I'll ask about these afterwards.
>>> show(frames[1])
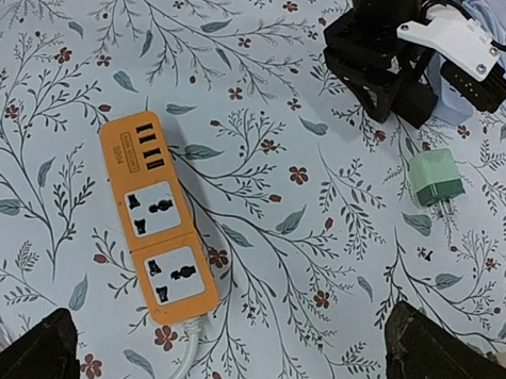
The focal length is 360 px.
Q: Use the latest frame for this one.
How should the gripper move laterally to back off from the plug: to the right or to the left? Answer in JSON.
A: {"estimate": "left"}
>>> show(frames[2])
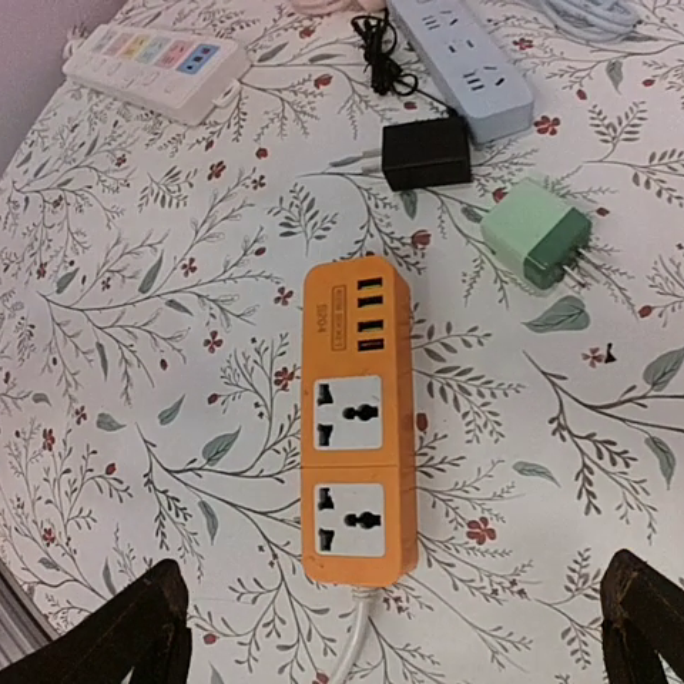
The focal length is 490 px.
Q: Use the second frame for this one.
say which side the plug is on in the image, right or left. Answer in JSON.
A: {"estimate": "right"}
